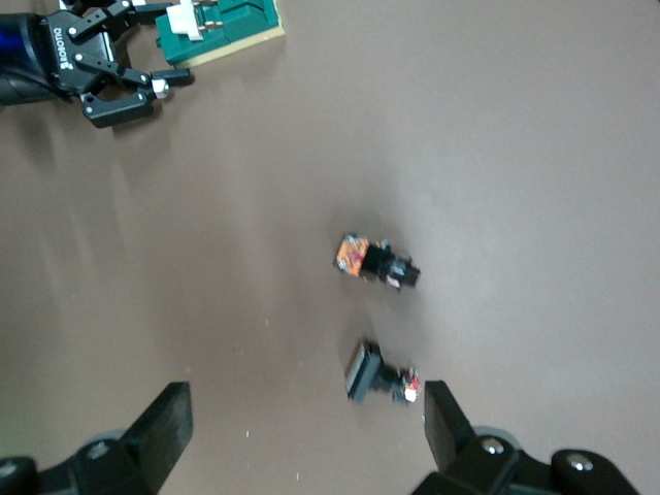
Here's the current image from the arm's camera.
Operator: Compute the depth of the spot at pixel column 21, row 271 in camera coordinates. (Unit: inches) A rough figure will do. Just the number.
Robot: 18
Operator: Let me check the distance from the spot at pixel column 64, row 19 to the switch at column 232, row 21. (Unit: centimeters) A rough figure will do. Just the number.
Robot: 16
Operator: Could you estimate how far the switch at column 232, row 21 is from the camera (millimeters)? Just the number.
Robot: 367
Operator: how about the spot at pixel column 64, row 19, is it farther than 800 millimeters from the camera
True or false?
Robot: False.
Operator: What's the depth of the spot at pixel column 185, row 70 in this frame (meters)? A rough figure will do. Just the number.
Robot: 0.40
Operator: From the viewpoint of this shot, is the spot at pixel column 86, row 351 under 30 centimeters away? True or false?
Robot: False.
